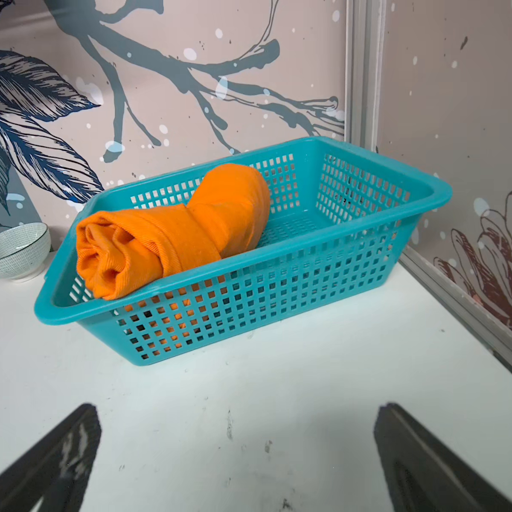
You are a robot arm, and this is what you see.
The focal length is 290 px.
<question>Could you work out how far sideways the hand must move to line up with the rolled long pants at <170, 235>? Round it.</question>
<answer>From here, 0.05 m to the left.</answer>
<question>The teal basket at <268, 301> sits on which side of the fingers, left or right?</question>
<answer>Right for the teal basket at <268, 301>.</answer>
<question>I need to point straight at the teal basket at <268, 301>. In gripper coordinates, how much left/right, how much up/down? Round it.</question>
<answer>Shift 0.03 m to the right and 0.07 m down.</answer>
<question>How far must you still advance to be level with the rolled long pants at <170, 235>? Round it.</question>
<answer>I'd say 0.14 m.</answer>
